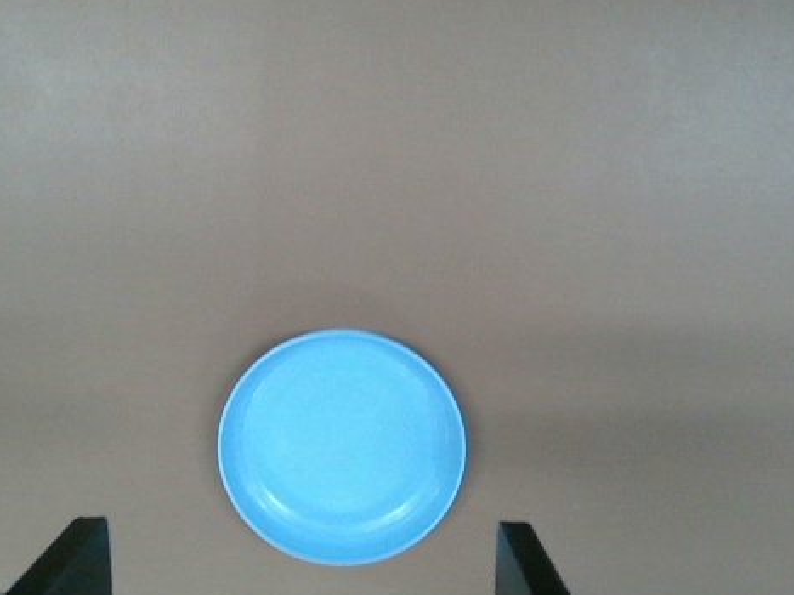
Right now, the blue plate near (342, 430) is 374 mm from the gripper tips.
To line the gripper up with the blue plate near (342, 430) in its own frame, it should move 6 mm right and 92 mm down.
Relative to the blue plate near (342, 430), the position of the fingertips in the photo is lower.
